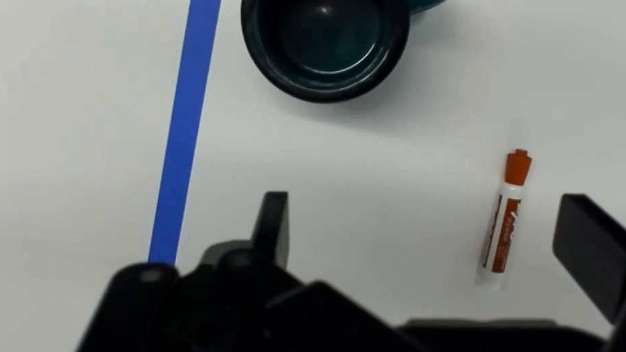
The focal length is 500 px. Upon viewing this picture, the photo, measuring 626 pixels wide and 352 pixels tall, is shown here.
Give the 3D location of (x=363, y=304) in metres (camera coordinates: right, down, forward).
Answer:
(0.044, 0.113, 0.446)

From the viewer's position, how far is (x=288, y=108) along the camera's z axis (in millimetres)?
406

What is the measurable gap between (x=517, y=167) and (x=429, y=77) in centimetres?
10.2

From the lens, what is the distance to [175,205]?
433mm

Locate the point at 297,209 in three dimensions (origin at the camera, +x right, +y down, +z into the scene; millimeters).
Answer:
(-13, 28, 427)

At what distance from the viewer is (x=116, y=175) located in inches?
16.91

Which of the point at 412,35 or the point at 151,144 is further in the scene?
the point at 151,144

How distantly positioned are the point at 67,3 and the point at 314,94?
22.7 centimetres

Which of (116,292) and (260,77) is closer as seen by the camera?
(116,292)

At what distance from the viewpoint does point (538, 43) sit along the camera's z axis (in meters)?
0.381

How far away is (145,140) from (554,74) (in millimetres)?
336

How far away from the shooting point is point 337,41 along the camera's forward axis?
0.382 m

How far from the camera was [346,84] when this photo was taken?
1.046 feet

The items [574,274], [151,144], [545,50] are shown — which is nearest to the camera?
[574,274]

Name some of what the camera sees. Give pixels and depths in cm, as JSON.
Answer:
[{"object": "mug", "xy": [326, 19], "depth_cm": 37.8}]

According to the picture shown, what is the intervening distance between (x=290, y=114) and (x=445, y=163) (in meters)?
0.134

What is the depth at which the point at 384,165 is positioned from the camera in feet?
1.354

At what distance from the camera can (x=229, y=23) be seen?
1.284ft
